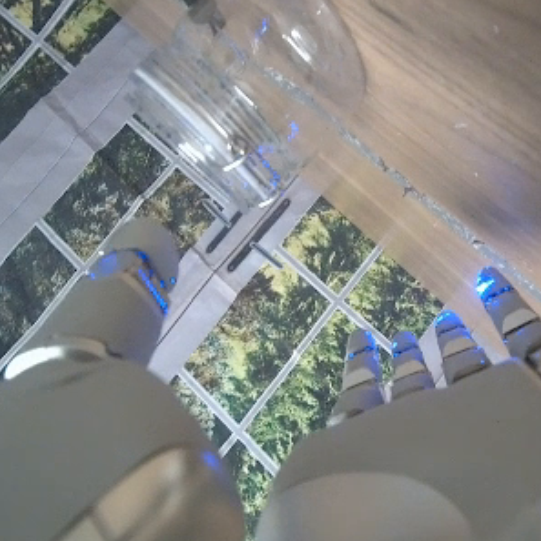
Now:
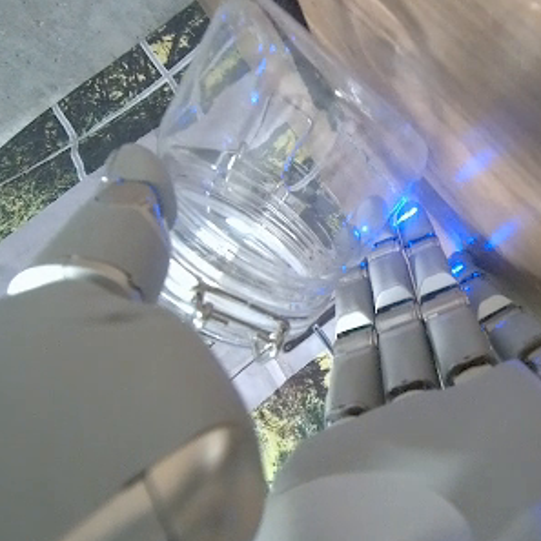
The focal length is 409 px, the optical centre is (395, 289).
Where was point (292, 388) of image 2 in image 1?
[244, 300]
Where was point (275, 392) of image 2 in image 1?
[230, 308]
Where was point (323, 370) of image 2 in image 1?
[268, 278]
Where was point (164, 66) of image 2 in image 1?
[32, 30]
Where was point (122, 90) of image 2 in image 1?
out of view
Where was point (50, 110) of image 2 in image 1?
out of view
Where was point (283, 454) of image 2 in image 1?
[249, 354]
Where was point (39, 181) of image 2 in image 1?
out of view
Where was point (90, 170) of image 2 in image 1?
out of view
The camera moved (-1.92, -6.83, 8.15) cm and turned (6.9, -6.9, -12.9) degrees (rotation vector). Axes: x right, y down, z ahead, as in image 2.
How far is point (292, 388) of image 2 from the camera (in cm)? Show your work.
Match in image 1: (244, 300)
Lens distortion: small, but non-square pixels can throw off triangulation
Depth by eye ≈ 50.0 cm
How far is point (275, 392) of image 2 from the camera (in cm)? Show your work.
Match in image 1: (230, 308)
Lens distortion: small, but non-square pixels can throw off triangulation
Depth by eye ≈ 50.1 cm
